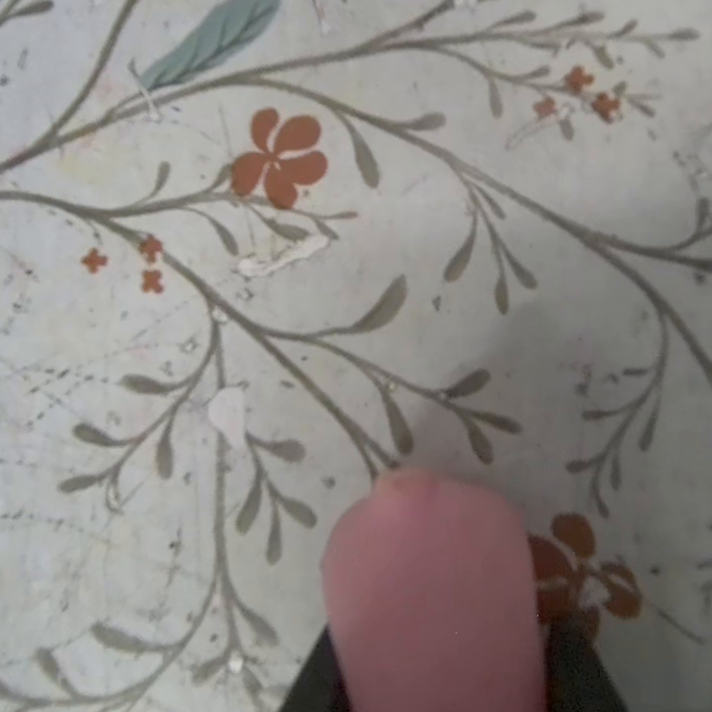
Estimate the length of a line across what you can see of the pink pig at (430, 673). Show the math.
Actual size: about 2.4 cm
Opposite edges: (341, 673), (543, 673)
Size in the image = 543 - 341 = 202 px
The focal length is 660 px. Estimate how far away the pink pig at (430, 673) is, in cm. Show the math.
Distance from the camera = focal length * actual size / size in the image = 660 * 2.4 / 202 = 7.8 cm
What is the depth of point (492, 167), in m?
0.103
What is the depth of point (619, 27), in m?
0.102
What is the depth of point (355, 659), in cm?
7.7
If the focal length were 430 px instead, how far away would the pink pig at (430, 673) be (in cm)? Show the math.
Distance from the camera = focal length * actual size / size in the image = 430 * 2.4 / 202 = 5.1 cm
